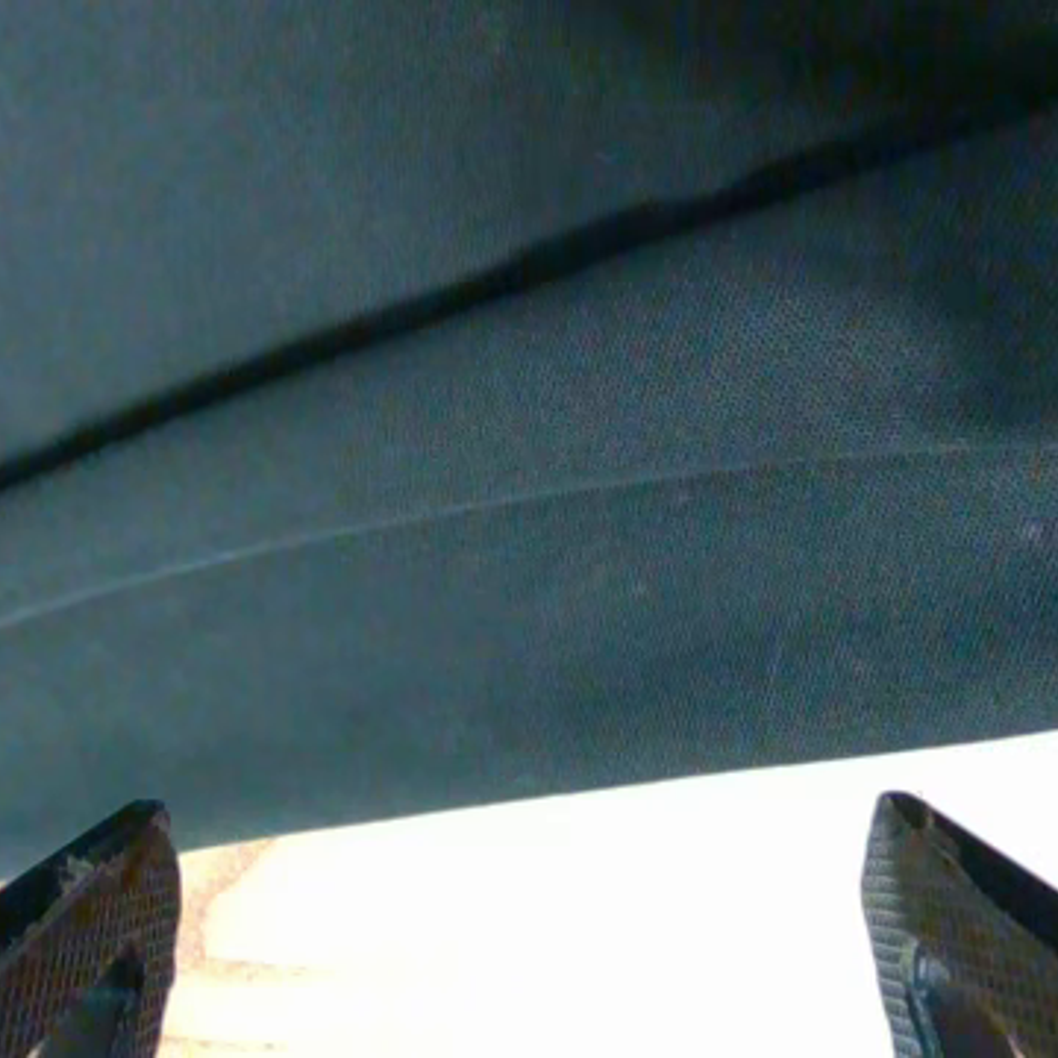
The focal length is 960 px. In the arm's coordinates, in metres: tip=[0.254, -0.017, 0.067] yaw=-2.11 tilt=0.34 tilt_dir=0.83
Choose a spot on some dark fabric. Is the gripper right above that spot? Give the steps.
Dark fabric: pixel (324, 412)
Going straight down, the gripper lands at: (668, 575)
Error right in the image ≈ -0.058 m
Error up in the image ≈ 0.026 m
Image right, in the arm's axes = (cos(yaw), sin(yaw)) = (cos(-2.11), sin(-2.11)) = (-0.513, -0.858)
Image up, in the arm's axes = (-sin(yaw), cos(yaw)) = (0.858, -0.513)
Move = error right · image right + error up · image up = -0.058 · (-0.513, -0.858) + 0.026 · (0.858, -0.513) = (0.052, 0.036) m
Target = tip + move = (0.254, -0.017) + (0.052, 0.036) = (0.306, 0.019) m
Length of the move = √(0.052² + 0.036²) = 0.063 m
Lined up (within 0.02 m)? 0.063 ≥ 0.02, so no
